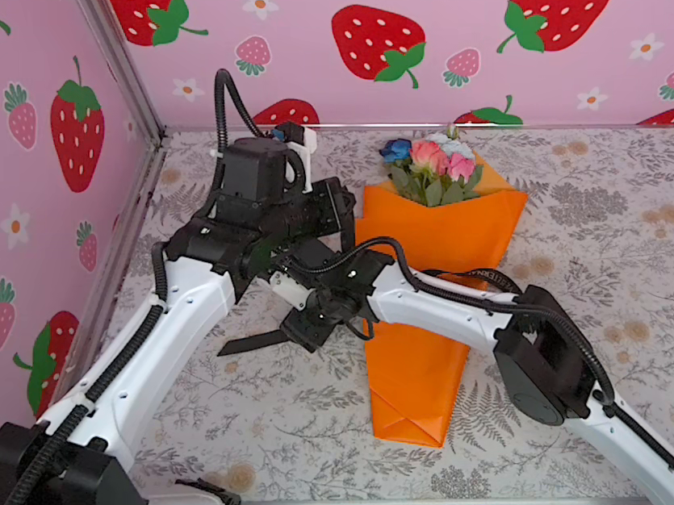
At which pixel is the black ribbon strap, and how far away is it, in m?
(281, 338), 0.947 m
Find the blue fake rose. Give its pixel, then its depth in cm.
(395, 150), 113.9 cm
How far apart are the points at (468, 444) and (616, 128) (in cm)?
73.7
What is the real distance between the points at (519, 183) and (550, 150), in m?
0.12
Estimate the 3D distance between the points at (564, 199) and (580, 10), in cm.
35.2
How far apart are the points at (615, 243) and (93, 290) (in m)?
0.94
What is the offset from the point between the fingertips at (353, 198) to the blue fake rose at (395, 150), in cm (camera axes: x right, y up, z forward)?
5.2, 8.6, 33.1
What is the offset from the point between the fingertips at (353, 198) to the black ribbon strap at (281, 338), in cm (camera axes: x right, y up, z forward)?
-12.9, -22.8, 13.9
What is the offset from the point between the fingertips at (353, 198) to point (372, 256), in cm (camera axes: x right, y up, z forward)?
2.9, -7.2, -6.4
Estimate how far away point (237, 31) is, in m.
1.10
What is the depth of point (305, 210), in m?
0.69
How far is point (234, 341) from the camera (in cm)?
95.2
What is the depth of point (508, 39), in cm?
112.3
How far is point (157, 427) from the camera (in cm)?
85.8
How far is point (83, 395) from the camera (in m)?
0.43
